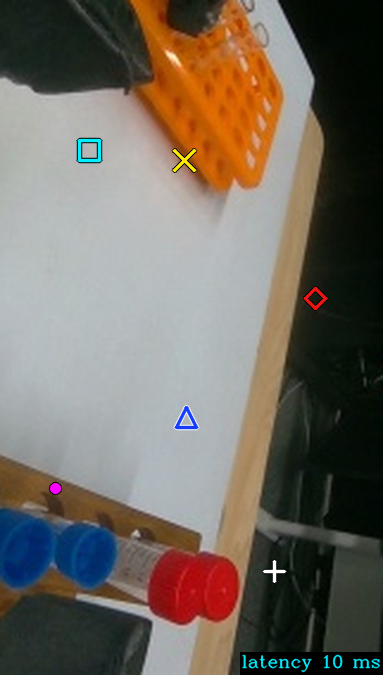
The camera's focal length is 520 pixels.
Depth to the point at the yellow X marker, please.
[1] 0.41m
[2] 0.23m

1

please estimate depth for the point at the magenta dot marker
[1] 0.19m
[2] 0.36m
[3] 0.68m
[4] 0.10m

1

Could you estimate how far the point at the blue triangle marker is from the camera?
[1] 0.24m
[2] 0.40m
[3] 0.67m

2

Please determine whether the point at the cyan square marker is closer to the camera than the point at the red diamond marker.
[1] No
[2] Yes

2

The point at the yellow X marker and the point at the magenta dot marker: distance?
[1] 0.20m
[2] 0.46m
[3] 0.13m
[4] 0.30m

4

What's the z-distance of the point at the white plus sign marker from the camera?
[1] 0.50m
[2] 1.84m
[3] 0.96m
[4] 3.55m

2

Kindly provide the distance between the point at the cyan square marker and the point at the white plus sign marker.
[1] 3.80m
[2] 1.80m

2

